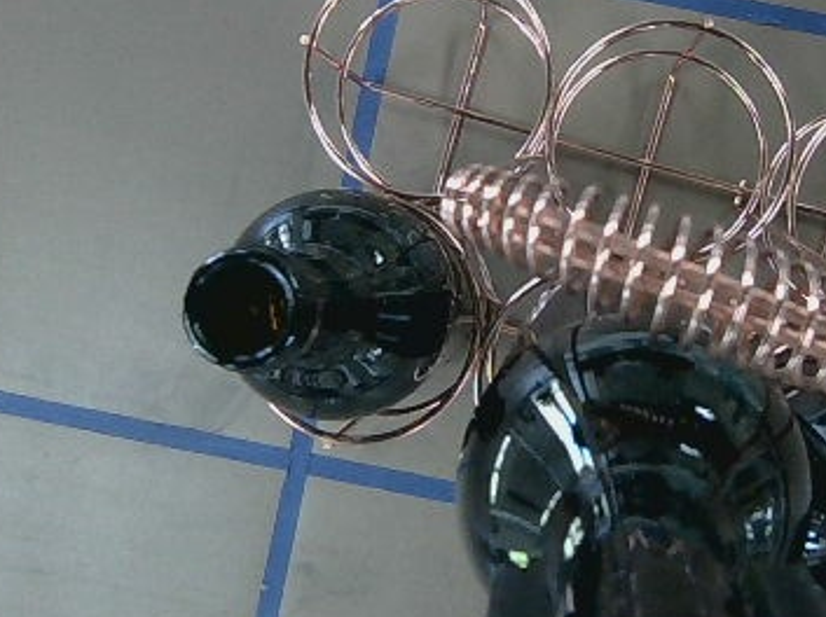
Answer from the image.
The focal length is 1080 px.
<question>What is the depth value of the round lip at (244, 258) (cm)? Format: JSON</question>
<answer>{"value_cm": 23.3}</answer>
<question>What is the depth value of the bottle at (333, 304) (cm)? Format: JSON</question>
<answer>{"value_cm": 26.9}</answer>
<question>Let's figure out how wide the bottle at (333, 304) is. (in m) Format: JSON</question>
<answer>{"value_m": 0.070}</answer>
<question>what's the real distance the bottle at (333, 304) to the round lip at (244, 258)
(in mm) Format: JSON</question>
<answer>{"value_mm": 39}</answer>
